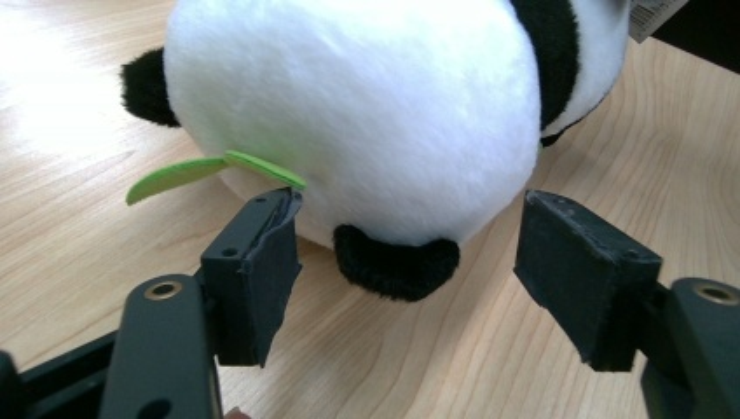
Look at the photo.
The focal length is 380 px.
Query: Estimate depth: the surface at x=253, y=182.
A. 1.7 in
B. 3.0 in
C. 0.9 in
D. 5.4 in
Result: D
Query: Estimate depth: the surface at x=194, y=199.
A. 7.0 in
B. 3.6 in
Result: A
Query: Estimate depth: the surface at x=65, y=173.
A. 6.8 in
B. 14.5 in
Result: A
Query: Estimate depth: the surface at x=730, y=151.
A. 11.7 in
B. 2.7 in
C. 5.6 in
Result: A
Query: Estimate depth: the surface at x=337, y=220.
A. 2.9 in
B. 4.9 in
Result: B
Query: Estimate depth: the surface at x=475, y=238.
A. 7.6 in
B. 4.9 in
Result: A
